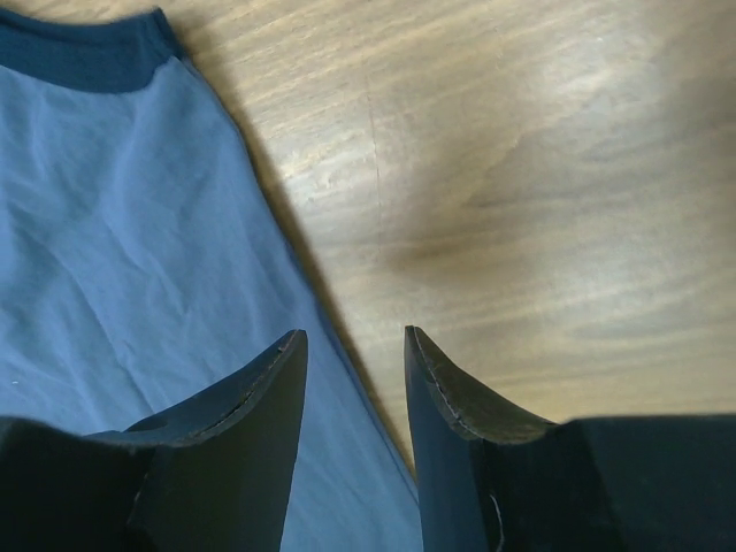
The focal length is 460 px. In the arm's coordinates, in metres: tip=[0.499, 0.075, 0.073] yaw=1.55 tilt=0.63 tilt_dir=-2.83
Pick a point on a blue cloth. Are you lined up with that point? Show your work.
Blue cloth: pixel (152, 275)
Where the gripper would land, going straight down: (379, 300)
Error right in the picture ≈ -0.107 m
Error up in the picture ≈ 0.006 m
Picture right, in the arm's axes = (cos(yaw), sin(yaw)) = (cos(1.55), sin(1.55)) = (0.021, 1.000)
Picture up, in the arm's axes = (-sin(yaw), cos(yaw)) = (-1.000, 0.021)
Move = error right × picture right + error up × picture up = -0.107 × (0.021, 1.000) + 0.006 × (-1.000, 0.021) = (-0.008, -0.107) m
New position = tip + move = (0.499, 0.075) + (-0.008, -0.107) = (0.491, -0.032) m
Length of the move = √((-0.008)² + (-0.107)²) = 0.107 m
Lined up (within 0.02 m)? 0.107 ≥ 0.02, so no
